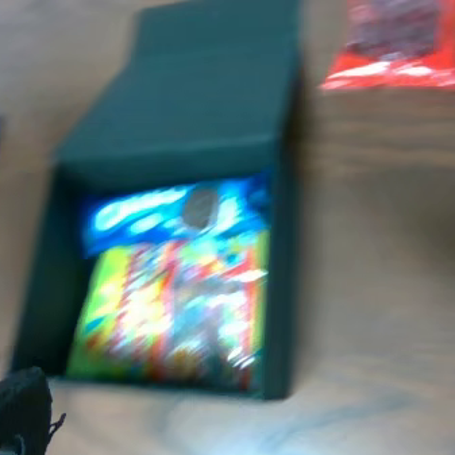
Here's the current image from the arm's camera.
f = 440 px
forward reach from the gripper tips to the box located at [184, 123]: 30cm.
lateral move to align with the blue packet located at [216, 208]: 3cm to the left.
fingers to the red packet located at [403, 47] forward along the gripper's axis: 34cm.
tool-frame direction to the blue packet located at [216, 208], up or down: Down.
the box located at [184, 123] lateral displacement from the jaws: 6cm to the left.
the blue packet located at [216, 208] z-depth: 34cm.
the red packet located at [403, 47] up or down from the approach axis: Up.
